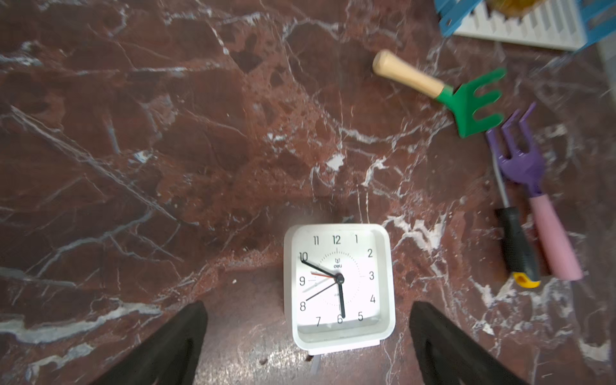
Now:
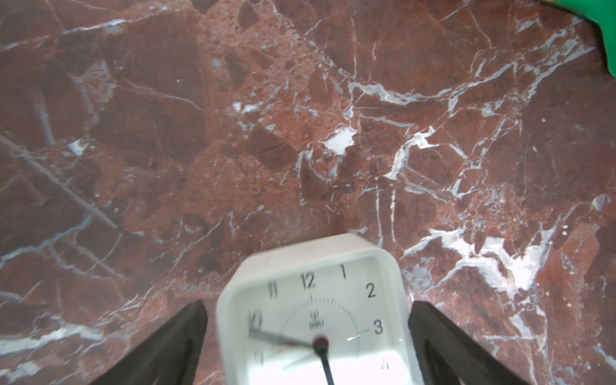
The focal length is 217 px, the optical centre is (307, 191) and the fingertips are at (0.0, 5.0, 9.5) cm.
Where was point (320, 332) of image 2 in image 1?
[339, 270]
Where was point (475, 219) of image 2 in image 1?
[409, 209]
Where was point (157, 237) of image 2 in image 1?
[210, 226]
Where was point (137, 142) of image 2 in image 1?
[195, 155]
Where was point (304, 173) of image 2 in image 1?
[315, 181]
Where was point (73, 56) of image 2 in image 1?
[141, 88]
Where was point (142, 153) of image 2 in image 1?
[199, 163]
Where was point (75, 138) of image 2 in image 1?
[140, 150]
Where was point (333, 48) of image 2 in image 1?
[329, 106]
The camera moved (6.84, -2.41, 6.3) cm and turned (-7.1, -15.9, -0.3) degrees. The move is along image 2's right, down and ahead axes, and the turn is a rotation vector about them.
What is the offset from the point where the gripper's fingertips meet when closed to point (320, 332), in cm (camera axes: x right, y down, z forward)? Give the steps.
In image 1: (339, 270)
Lens distortion: small
With the camera's turn undone = (339, 270) rotated by (7.1, 15.9, 0.3) degrees = (402, 246)
Parallax in y = 246 - 332 = -86 px
Pixels from centre = 246 - 191 = 55 px
Depth = (focal length * move down - pixels from centre * move ahead) / parallax = (217 * (-2.41) - 55 * 6.3) / (-86) = (-522.97 - 346.5) / (-86) = -869.47 / (-86) = 10.1 cm
Right of the camera ~ 0.6 cm
Down from the camera ~ 6.2 cm
Offset = (right, down, depth) - fingertips = (0.6, 6.2, 10.1) - (0.0, 5.0, 9.5) = (0.6, 1.2, 0.6) cm
Between the fingers? maybe
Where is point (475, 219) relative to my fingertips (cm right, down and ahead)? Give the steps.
In image 1: (409, 209)
Lens distortion: small
With the camera's turn undone = (409, 209) rotated by (7.1, 15.9, 0.3) degrees = (496, 184)
Parallax in y = 184 - 219 = -35 px
Pixels from centre = 184 - 191 = -7 px
Depth = (focal length * move down - pixels from centre * move ahead) / parallax = (217 * (-2.41) - (-7) * 6.3) / (-35) = (-522.97 - (-44.1)) / (-35) = -478.87 / (-35) = 13.7 cm
Right of the camera = (x - centre x) * depth / focal length = (475 - 307) * 13.7 / 217 = 10.6 cm
Down from the camera = (y - centre y) * depth / focal length = (219 - 191) * 13.7 / 217 = 1.8 cm
Offset = (right, down, depth) - fingertips = (10.6, 1.8, 13.7) - (0.0, 5.0, 9.5) = (10.6, -3.2, 4.2) cm
Between the fingers? no
